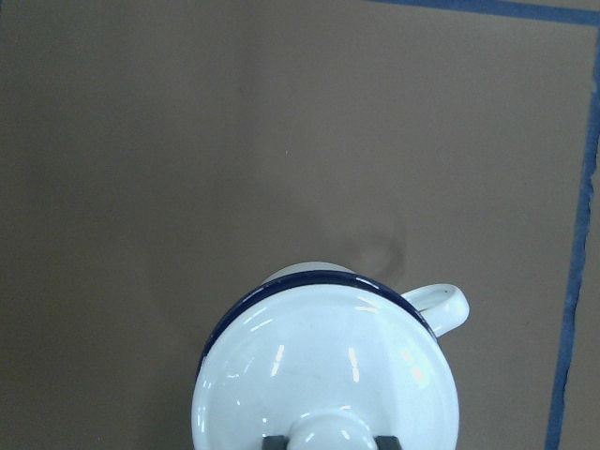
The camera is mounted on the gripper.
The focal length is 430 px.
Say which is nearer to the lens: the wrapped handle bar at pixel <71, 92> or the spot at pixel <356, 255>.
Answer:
The camera can't see the wrapped handle bar from here.
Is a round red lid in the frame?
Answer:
No
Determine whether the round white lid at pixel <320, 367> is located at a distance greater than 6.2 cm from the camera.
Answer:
Yes
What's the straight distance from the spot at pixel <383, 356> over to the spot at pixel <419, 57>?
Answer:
20.7 cm
